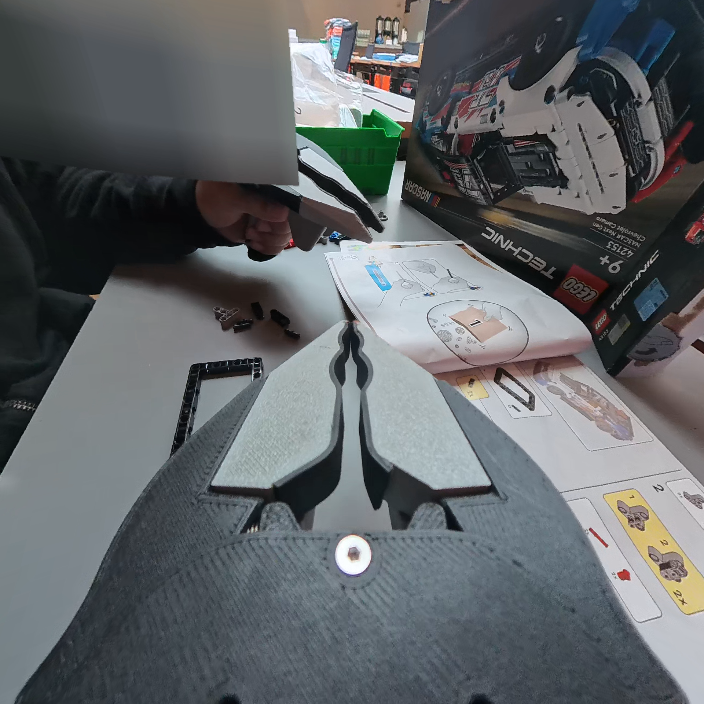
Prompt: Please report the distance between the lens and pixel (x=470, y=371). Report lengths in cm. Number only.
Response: 25.2

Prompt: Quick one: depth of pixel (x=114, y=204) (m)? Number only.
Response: 0.313

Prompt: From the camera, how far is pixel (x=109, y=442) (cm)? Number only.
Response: 19.9

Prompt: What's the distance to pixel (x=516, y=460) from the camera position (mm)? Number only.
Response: 71

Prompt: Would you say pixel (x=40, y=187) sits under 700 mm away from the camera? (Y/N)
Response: Y.

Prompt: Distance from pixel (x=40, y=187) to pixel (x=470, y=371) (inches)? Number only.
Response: 18.4

